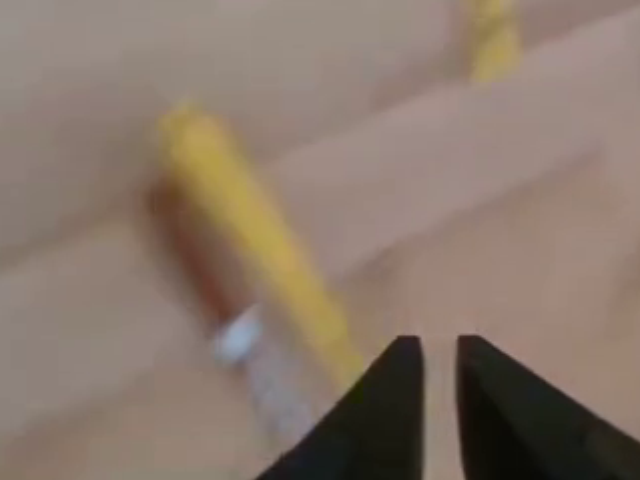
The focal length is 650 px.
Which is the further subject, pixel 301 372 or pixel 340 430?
pixel 301 372

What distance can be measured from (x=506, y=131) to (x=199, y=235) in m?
0.12

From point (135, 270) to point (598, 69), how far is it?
0.20 metres

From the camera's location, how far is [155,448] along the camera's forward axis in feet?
0.74

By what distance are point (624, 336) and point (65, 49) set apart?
0.25 meters

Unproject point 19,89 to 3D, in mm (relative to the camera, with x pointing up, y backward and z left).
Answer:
(43, -196, 86)

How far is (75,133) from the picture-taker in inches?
7.96

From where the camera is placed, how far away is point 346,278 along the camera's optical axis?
0.24m

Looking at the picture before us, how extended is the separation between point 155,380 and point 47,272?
1.94 inches

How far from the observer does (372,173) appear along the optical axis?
0.768 ft

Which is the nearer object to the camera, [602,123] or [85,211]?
[85,211]

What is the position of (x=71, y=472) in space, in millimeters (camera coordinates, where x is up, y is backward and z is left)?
(-77, -219, 81)

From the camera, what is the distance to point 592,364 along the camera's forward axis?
28.4 centimetres

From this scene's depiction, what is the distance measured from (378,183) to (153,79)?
0.08 m

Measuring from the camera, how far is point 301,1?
0.22 metres

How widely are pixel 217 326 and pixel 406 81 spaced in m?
0.11

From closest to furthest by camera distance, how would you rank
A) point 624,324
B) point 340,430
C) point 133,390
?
point 340,430 < point 133,390 < point 624,324

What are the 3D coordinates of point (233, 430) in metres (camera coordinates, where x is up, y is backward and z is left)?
(-0.068, -0.235, 0.030)

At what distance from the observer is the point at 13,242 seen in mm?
202

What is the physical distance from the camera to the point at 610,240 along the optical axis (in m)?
0.27

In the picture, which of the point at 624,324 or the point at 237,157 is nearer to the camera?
the point at 237,157

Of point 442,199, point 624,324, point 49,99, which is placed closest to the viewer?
point 49,99

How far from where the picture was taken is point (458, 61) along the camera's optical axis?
237 millimetres
